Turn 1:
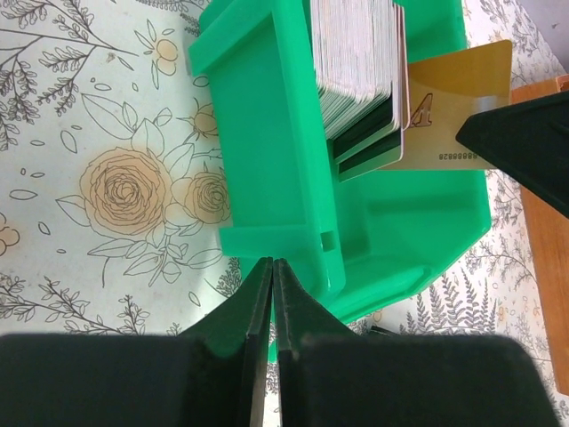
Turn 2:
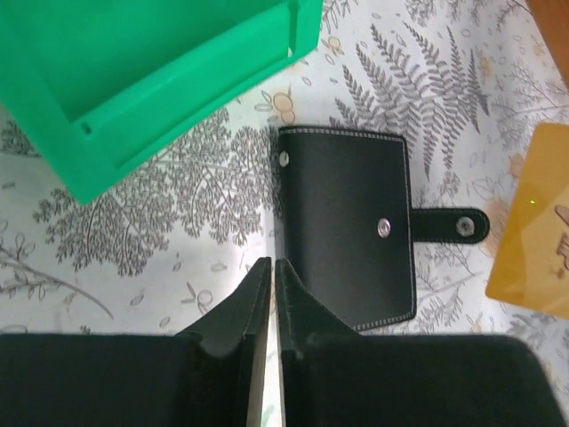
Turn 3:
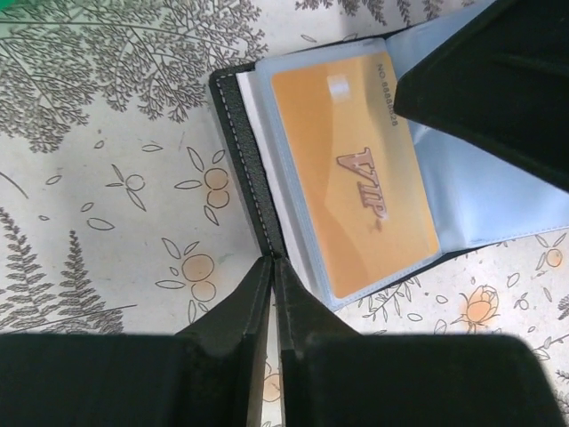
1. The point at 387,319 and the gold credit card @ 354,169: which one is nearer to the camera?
the gold credit card @ 354,169
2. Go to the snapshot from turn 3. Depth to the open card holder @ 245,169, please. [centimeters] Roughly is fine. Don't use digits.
fourteen centimetres
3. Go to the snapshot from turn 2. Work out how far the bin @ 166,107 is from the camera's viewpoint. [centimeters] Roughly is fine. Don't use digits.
thirteen centimetres
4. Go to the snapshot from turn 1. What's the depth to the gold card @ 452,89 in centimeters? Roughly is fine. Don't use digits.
seventeen centimetres
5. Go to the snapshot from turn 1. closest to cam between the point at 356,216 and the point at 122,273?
the point at 122,273
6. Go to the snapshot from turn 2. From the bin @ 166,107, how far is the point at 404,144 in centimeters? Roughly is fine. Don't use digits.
fourteen centimetres
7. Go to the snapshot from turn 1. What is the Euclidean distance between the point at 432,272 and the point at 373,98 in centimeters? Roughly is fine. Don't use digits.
twelve centimetres
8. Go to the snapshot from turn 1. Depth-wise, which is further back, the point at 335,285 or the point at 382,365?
the point at 335,285
